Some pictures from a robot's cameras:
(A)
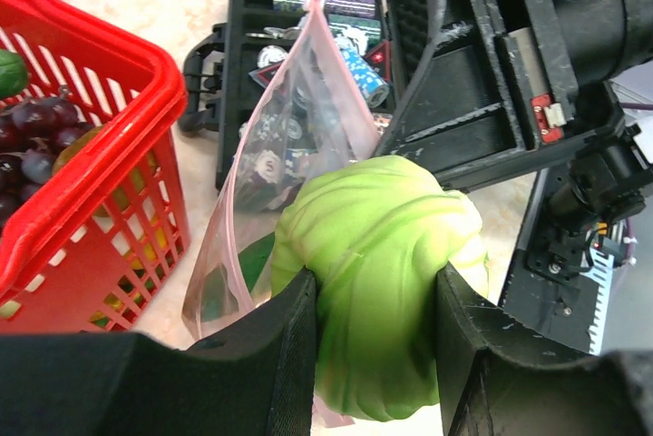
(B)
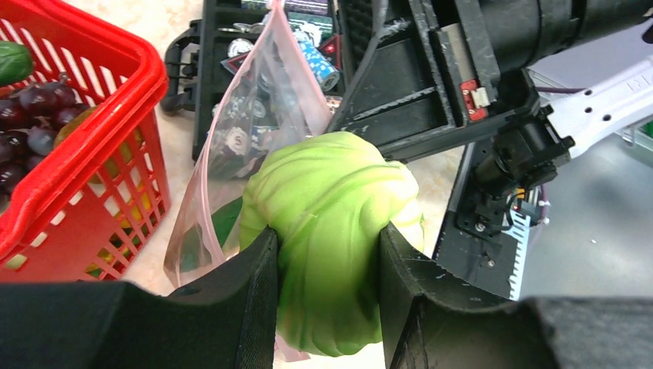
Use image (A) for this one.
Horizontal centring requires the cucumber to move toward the right.
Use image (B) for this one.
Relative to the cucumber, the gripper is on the right.
